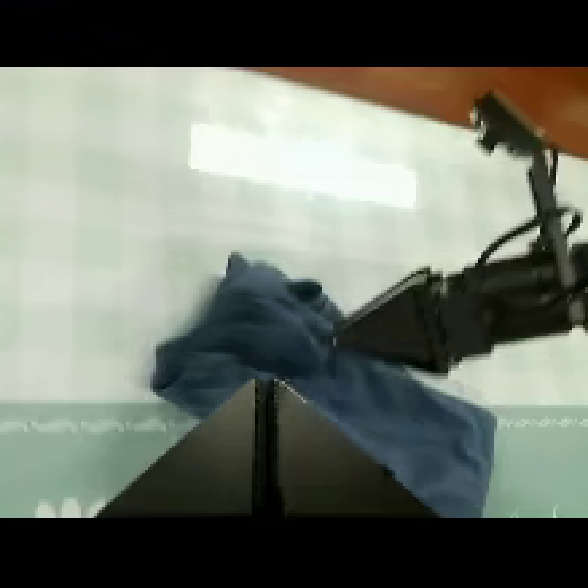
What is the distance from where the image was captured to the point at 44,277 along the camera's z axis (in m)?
0.506

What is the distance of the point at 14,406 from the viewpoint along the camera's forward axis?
0.458 meters

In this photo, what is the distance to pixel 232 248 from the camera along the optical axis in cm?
60.4

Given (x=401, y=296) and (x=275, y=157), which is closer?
(x=401, y=296)

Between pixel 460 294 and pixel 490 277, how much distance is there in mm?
21

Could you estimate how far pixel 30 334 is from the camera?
0.484m

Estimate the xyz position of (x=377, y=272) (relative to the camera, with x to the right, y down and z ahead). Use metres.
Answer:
(0.087, -0.023, 0.682)

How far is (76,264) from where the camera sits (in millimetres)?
523

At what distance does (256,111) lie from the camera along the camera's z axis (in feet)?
2.244

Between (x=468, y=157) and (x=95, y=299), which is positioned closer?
(x=95, y=299)

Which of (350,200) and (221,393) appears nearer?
(221,393)

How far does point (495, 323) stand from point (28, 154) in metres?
0.398

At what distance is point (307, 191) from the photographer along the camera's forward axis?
2.219 ft

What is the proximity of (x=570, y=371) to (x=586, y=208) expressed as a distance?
264 mm

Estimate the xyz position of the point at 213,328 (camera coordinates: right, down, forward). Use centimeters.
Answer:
(-6.6, 2.9, 53.1)

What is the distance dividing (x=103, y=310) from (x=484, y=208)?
1.641 feet

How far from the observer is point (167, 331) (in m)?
0.540

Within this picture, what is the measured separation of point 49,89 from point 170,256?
7.29 inches

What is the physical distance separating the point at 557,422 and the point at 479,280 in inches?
15.29

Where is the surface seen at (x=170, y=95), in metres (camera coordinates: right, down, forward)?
(-0.122, -0.197, 0.636)

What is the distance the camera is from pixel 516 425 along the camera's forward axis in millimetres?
700
